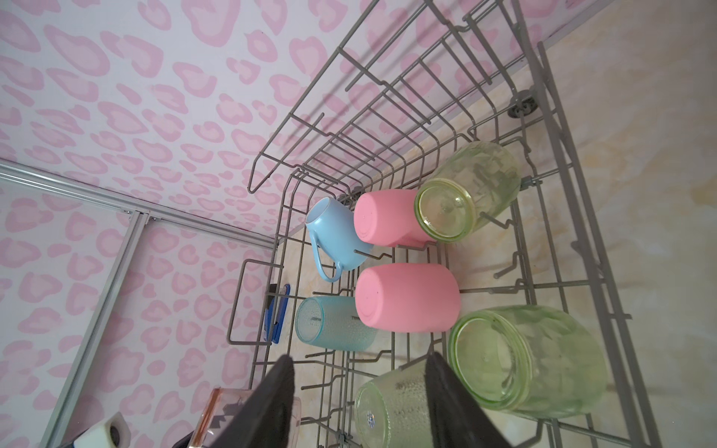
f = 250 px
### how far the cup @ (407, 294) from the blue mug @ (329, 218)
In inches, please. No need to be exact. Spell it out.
seven inches

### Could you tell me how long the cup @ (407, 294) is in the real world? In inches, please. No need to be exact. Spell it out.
five inches

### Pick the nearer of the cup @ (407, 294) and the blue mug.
the cup

